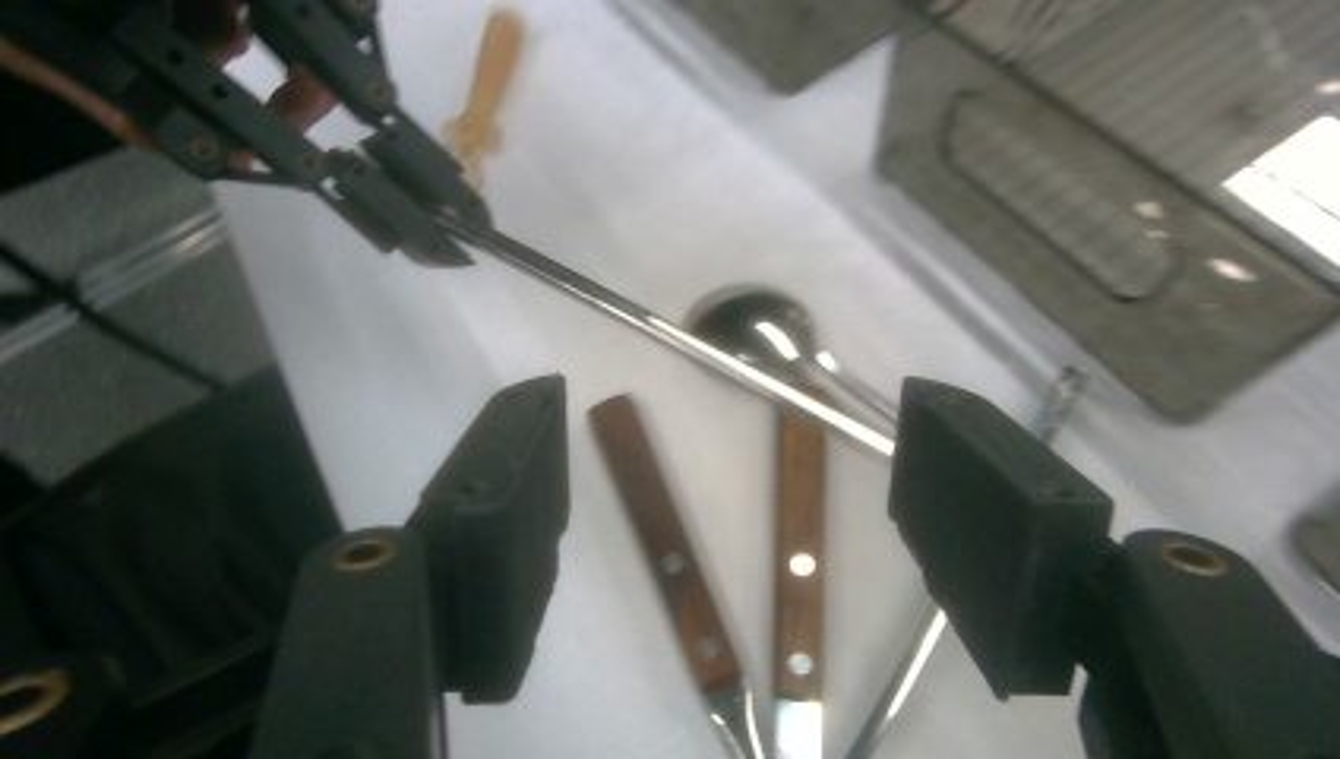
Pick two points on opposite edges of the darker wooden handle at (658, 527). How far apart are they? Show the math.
Actual size: about 9.4 cm
Opposite edges: (607, 403), (721, 681)
Size in pixels = sqrt((721 - 607)^2 + (681 - 403)^2) = 300 px
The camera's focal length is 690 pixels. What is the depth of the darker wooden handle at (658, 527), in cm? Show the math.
Distance = focal length * actual size / size in pixels = 690 * 9.4 / 300 = 21.6 cm
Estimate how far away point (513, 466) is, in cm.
7.5
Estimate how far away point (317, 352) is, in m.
0.272
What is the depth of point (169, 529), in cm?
30.4
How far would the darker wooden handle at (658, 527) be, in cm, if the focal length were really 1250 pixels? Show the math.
Distance = focal length * actual size / size in pixels = 1250 * 9.4 / 300 = 39.2 cm
